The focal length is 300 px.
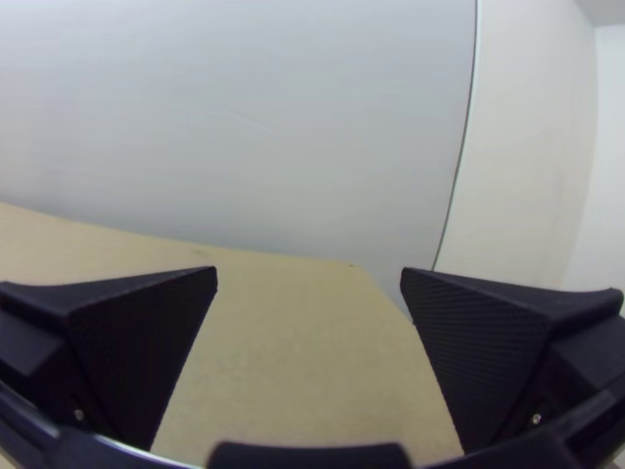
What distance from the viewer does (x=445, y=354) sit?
0.253ft

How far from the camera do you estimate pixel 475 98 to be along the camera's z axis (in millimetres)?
649

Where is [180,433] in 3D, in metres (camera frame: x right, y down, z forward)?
(-0.096, 0.153, 0.171)

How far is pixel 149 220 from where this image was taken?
55.6cm

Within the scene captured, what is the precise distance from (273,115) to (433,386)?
1.756ft

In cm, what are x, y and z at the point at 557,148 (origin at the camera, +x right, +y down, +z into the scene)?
(56.6, -17.7, 49.0)

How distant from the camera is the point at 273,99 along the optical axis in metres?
0.547

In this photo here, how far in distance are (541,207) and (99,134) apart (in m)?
0.986

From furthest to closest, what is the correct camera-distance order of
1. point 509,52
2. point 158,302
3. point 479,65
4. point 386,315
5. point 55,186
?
point 479,65 → point 509,52 → point 55,186 → point 386,315 → point 158,302

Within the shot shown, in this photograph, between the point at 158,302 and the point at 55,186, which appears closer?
the point at 158,302

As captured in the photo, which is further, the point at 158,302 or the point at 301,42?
the point at 301,42

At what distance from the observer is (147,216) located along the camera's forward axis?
552 mm

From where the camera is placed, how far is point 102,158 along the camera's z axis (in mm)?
490

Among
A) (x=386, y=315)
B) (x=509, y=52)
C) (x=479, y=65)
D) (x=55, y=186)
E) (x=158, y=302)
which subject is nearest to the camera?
(x=158, y=302)

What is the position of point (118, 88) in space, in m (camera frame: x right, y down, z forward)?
(-0.395, -0.282, 0.454)

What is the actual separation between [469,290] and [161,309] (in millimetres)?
80

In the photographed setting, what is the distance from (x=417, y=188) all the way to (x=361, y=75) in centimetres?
30.2

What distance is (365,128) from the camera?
0.615m

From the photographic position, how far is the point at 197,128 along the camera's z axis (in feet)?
1.730

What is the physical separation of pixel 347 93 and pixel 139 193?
48.6 centimetres

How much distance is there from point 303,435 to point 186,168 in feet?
1.682

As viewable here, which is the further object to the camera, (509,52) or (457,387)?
(509,52)

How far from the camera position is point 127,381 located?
54 millimetres
